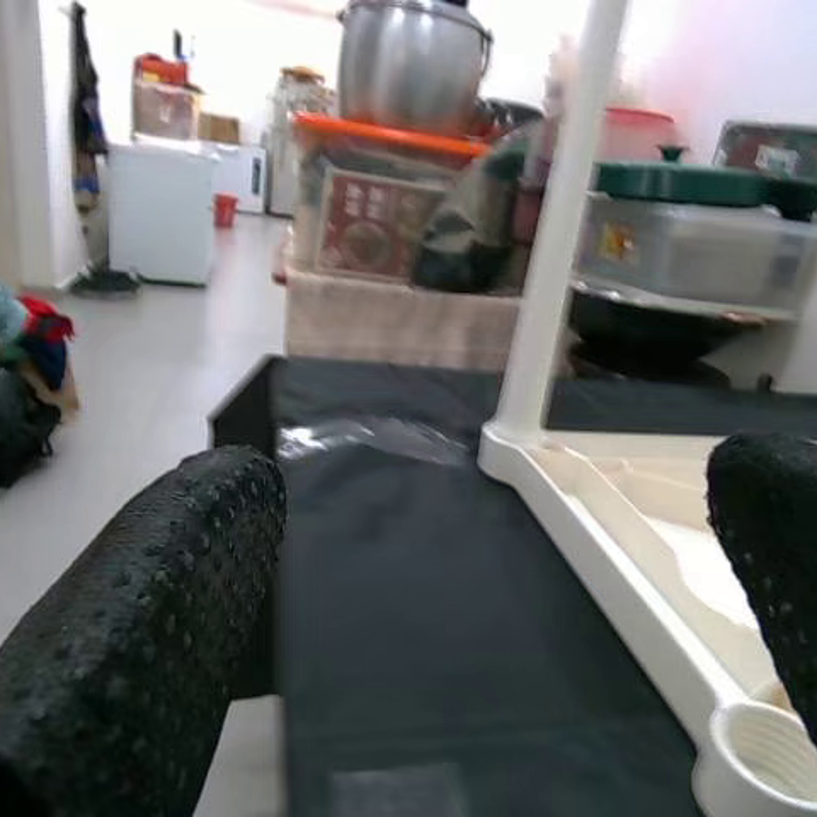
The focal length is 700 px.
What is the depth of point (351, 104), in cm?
112.7
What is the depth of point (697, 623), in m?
0.37
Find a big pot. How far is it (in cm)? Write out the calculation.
Pixel: (411, 70)
Edges: (339, 60), (486, 70)
Apparent size = √((486 − 339)² + (70 − 60)²) = 147 px
Physical size ≈ 24.3 cm
Distance from the camera = focal length × physical size ÷ apparent size = 700 × 24.3 ÷ 147 = 115.7 cm
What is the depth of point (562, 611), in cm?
38.7
